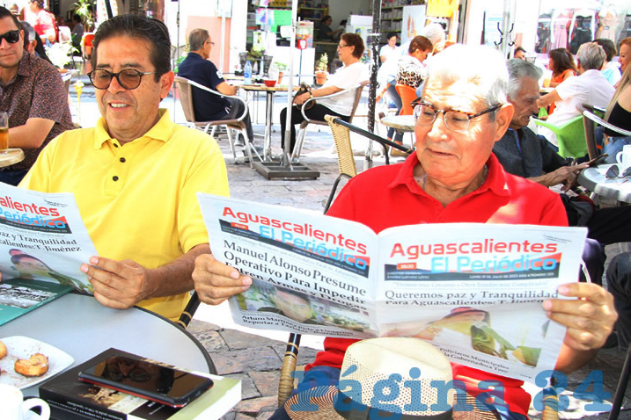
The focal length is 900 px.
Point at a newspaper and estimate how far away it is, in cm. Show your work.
Position in the image: (401, 280)
Opposite edges: (211, 249), (557, 296)
Size in pixels = √((557 − 211)² + (296 − 249)²) = 349 px
Physical size ≈ 47.1 cm
Distance = focal length × physical size / size in pixels = 900 × 47.1 / 349 = 121.5 cm
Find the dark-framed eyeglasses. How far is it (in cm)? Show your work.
Position in the image: (449, 115)
Opposite edges: (413, 113), (500, 107)
Size in pixels = √((500 − 413)² + (113 − 107)²) = 87 px
Physical size ≈ 14.3 cm
Distance = focal length × physical size / size in pixels = 900 × 14.3 / 87 = 147.9 cm
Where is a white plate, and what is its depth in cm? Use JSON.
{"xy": [5, 364], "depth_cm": 116.8}
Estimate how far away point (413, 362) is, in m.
1.215
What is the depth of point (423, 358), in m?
1.229
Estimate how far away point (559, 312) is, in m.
1.190
